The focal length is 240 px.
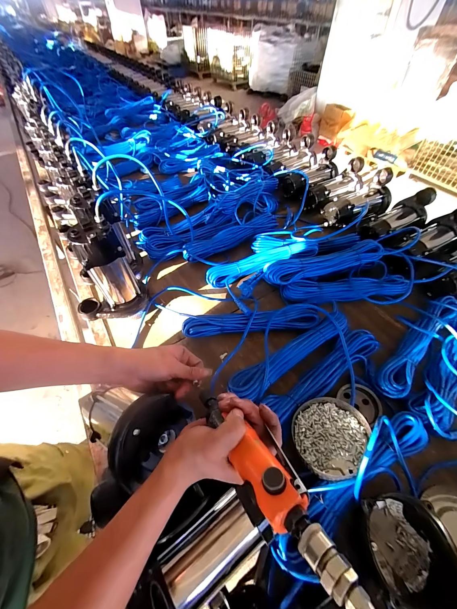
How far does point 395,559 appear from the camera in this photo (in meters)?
0.377

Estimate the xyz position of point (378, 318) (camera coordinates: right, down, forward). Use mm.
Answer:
(428, 40, 694)

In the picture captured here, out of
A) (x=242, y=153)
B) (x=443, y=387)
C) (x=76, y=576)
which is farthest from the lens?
(x=242, y=153)

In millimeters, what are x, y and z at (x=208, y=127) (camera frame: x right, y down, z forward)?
(-120, -1062, 1461)

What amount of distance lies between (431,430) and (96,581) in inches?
23.00

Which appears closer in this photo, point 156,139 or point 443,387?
point 443,387

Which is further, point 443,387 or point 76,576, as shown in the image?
point 443,387

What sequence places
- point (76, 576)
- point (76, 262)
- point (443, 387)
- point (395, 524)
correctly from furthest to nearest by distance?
point (76, 262) → point (443, 387) → point (395, 524) → point (76, 576)

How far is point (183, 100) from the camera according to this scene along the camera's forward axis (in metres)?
1.817

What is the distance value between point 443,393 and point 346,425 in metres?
0.229

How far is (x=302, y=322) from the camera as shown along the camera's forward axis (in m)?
0.632

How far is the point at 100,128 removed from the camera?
1.532m

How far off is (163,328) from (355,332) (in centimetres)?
50.3

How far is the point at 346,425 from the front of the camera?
0.468 meters

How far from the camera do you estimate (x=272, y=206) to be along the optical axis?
98.9 cm

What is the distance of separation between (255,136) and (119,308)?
124.9 centimetres

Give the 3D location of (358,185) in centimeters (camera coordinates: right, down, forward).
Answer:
(52.1, -47.8, 97.6)

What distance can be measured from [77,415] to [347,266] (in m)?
1.563

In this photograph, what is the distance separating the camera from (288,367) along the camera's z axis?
558 mm

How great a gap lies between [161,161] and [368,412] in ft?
4.406

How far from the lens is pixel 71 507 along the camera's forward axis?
0.473m

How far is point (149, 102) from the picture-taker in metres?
1.704

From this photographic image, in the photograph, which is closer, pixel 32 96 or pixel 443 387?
pixel 443 387
